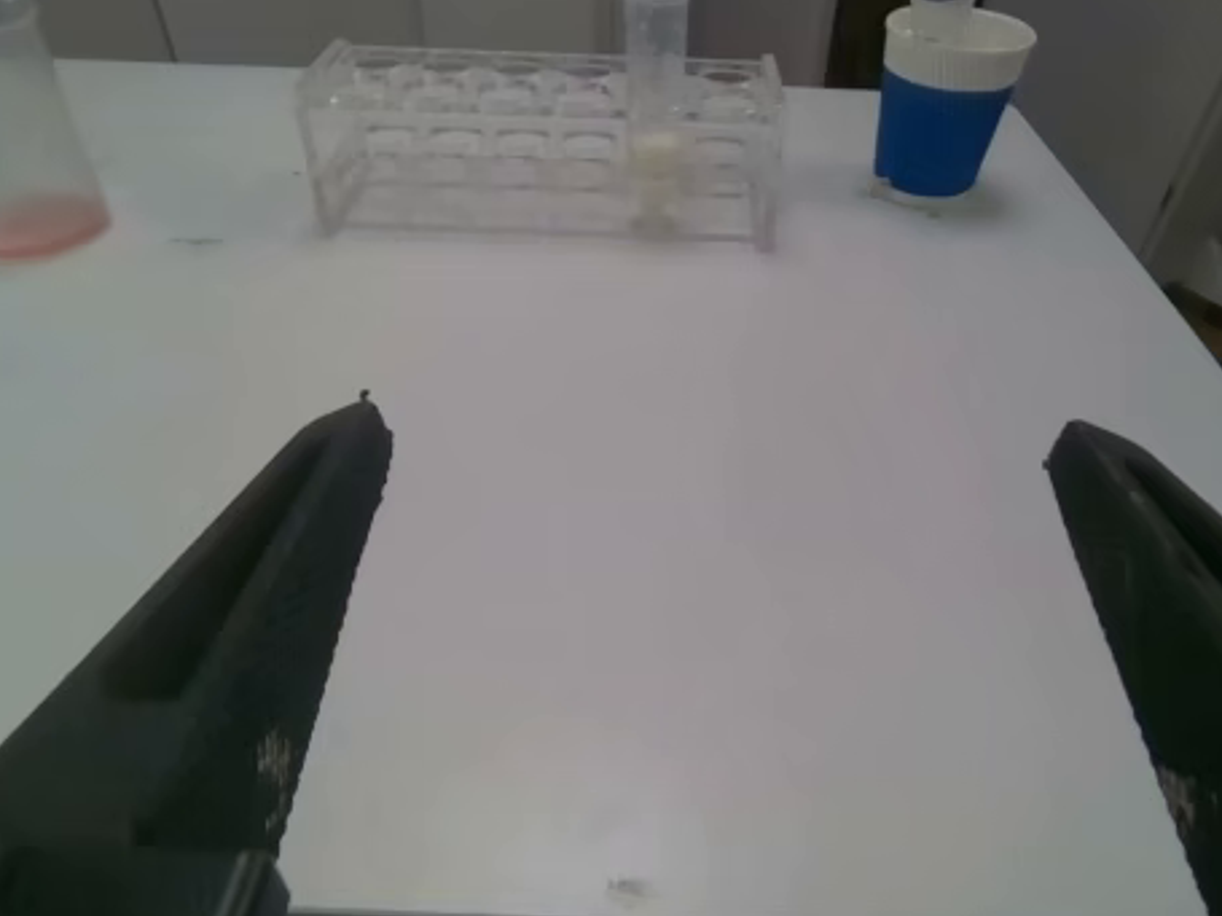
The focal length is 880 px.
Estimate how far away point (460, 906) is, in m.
0.21
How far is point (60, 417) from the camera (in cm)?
34.6
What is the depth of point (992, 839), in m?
0.23
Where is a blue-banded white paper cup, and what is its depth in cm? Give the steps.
Pixel: (954, 63)
Endpoints: (883, 101), (1003, 111)
Apparent span = √((1003 - 883)² + (111 - 101)²) = 120 px
Actual span ≈ 6.3 cm
Depth = focal length · actual span / apparent span = 880 · 6.3 / 120 = 46.2 cm
